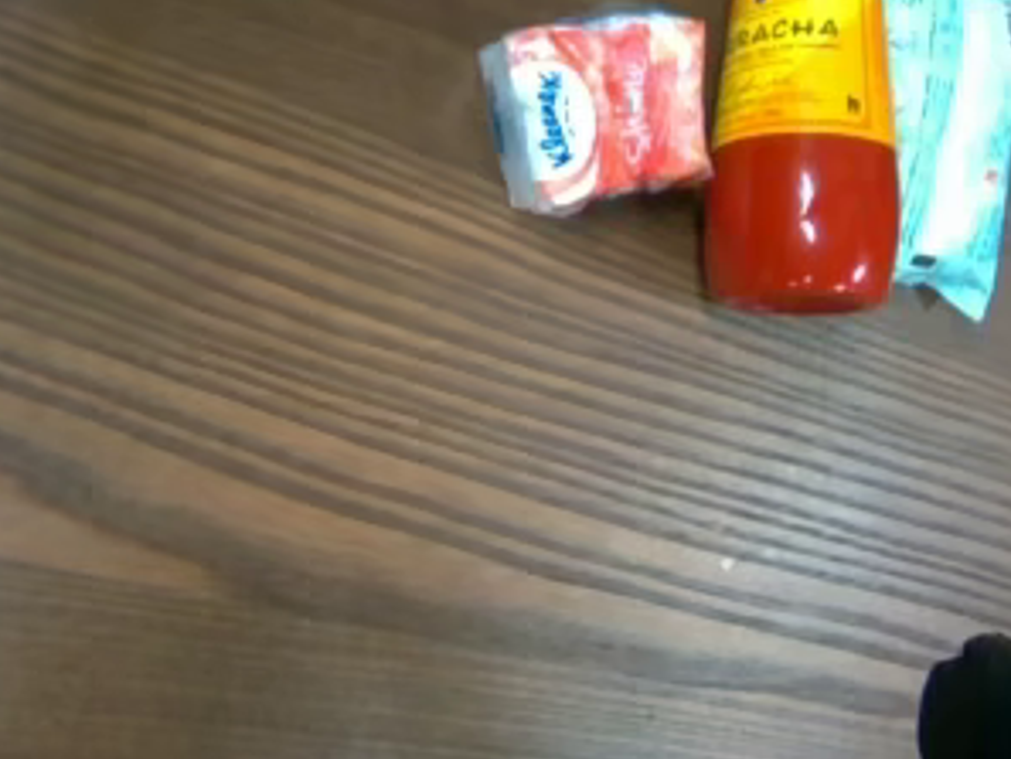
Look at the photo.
how wide the package at x=597, y=100 is (millimeters)? No need to be exact. Number only.
Answer: 67
